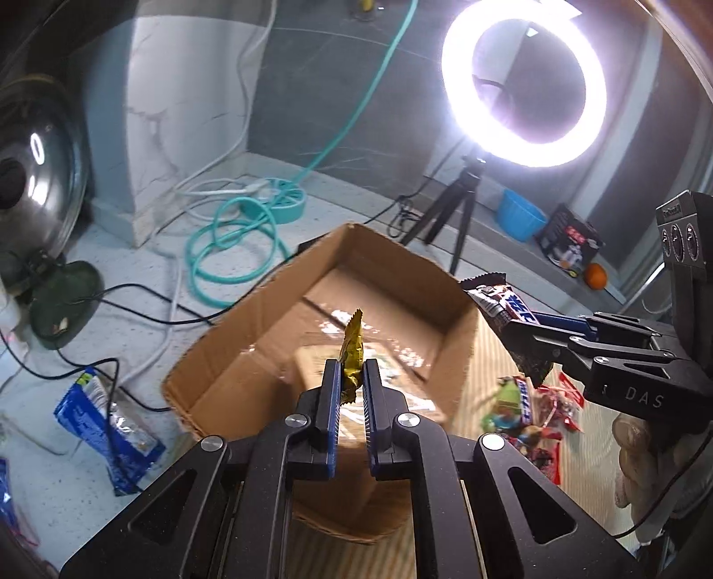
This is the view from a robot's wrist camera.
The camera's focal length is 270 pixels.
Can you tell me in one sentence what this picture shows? A black gripper holds a shiny gold-wrapped item over an open cardboard box, with another gripper and some colourful packets off to the right.
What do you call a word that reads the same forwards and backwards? A palindrome
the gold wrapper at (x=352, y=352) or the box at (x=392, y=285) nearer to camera the gold wrapper
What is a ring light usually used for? It gives bright, even lighting for taking photos or videos.
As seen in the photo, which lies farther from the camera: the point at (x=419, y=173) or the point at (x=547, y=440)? the point at (x=419, y=173)
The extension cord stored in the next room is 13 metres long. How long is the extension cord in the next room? The extension cord is 13 metres long.
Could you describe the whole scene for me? It is a cluttered work area with an open cardboard box in the middle and black grippers reaching in from the bottom and the right. Cables and a blue packet lie on the left, while snack-like packets sit on the right. A glowing ring light on a tripod stands at the back near a ledge with a blue container on it.
